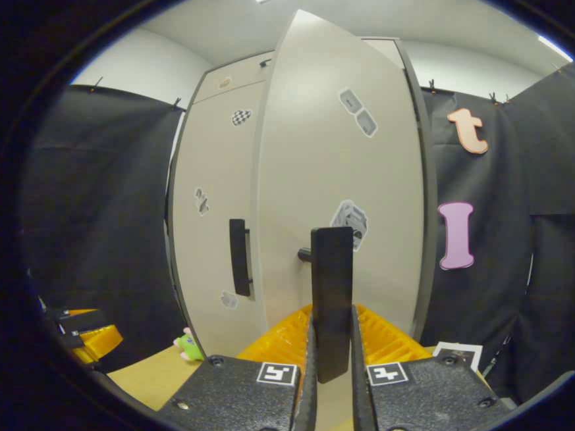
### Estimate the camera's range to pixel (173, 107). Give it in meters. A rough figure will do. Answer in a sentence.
Measured from the camera, pixel (173, 107) is 0.98 m away.

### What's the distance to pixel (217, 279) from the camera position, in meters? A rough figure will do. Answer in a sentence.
From the viewpoint of this photo, pixel (217, 279) is 0.40 m away.

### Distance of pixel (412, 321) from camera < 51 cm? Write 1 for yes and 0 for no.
1

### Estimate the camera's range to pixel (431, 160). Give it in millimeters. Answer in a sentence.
The depth of pixel (431, 160) is 248 mm.

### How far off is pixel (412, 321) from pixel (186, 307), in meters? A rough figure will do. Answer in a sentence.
The distance from pixel (186, 307) to pixel (412, 321) is 0.50 m.

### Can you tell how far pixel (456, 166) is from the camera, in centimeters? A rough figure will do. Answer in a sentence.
The camera sees pixel (456, 166) at a depth of 68 cm.

